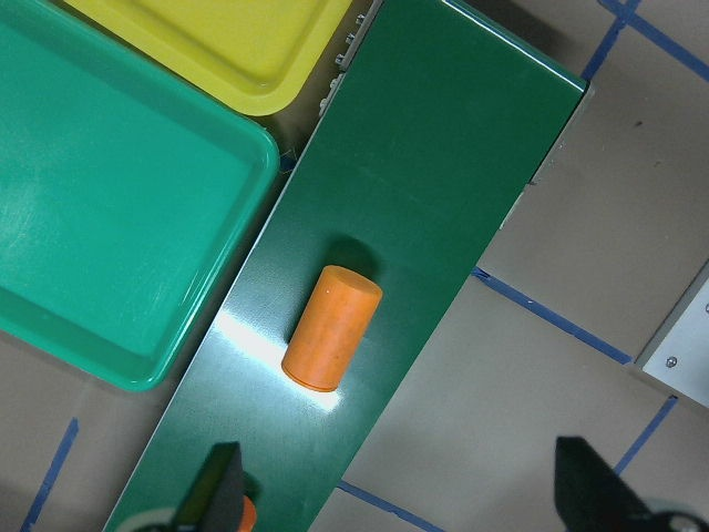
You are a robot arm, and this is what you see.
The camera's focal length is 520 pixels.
In this image, is point (x=511, y=115) over 0.9 m away from the camera?

No

Which is the far one, point (x=465, y=30) or point (x=20, y=256)?

Point (x=20, y=256) is further.

Compute the depth of point (x=548, y=360) in camera coordinates.

Approximately 0.478 m.

Which of point (x=432, y=504) and point (x=268, y=503) is at the greater distance from the camera?

Point (x=432, y=504) is further.

How far away does point (x=120, y=479) sit from the point where this was shot?

That's 0.490 m.

How far do you reckon point (x=511, y=115) is from point (x=548, y=360)?

roughly 0.239 m

